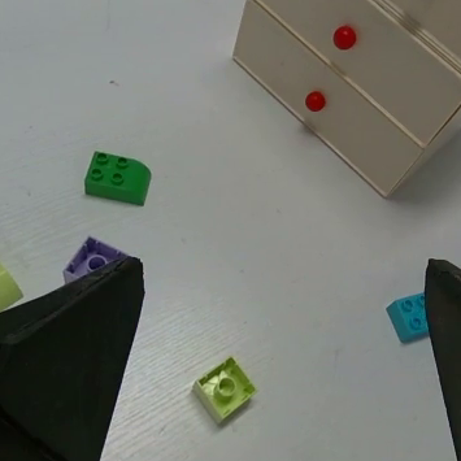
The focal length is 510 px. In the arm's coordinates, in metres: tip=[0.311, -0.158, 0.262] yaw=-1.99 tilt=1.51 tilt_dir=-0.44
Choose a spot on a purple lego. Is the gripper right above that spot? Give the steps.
Purple lego: pixel (94, 253)
Where the gripper would land: (180, 441)
Gap right in the picture ≈ -0.080 m
Gap up in the picture ≈ 0.109 m
Picture right, in the arm's axes = (cos(yaw), sin(yaw)) = (cos(-1.99), sin(-1.99)) = (-0.407, -0.913)
Picture up, in the arm's axes = (-sin(yaw), cos(yaw)) = (0.913, -0.407)
Move = gap right · picture right + gap up · picture up = -0.080 · (-0.407, -0.913) + 0.109 · (0.913, -0.407) = (0.132, 0.029) m
New position = tip + move = (0.311, -0.158) + (0.132, 0.029) = (0.443, -0.129) m
Length of the move = √(0.132² + 0.029²) = 0.135 m
Lined up (within 0.02 m)? 0.135 ≥ 0.02, so no
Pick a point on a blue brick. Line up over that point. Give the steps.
Blue brick: pixel (408, 317)
Where the gripper would land: (180, 441)
Gap right in the picture ≈ 0.171 m
Gap up in the picture ≈ 0.105 m
Picture right, in the arm's axes = (cos(yaw), sin(yaw)) = (cos(-1.99), sin(-1.99)) = (-0.407, -0.913)
Picture up, in the arm's axes = (-sin(yaw), cos(yaw)) = (0.913, -0.407)
Move = gap right · picture right + gap up · picture up = 0.171 · (-0.407, -0.913) + 0.105 · (0.913, -0.407) = (0.026, -0.199) m
New position = tip + move = (0.311, -0.158) + (0.026, -0.199) = (0.337, -0.357) m
Length of the move = √(0.026² + (-0.199)²) = 0.201 m
Lined up already (within 0.02 m)? 0.201 ≥ 0.02, so no
